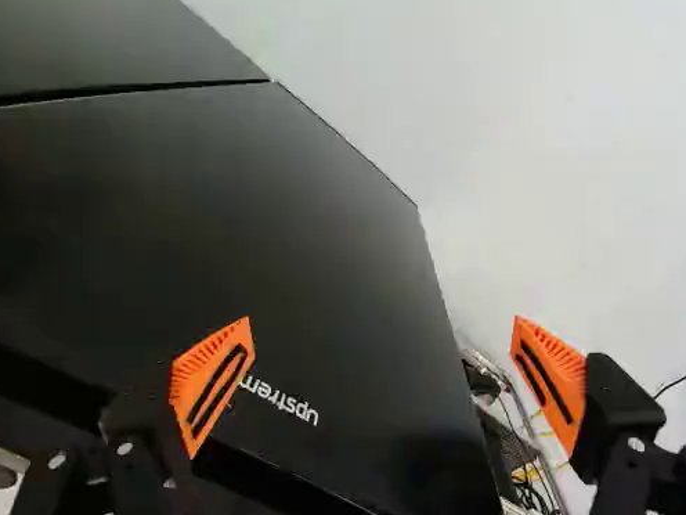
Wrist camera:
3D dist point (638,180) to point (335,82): 0.844 m
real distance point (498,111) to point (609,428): 0.839 m
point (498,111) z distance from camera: 0.767 m
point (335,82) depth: 0.779 m
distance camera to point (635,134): 0.753 m
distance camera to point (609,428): 0.100 m
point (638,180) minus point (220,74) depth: 0.255 m
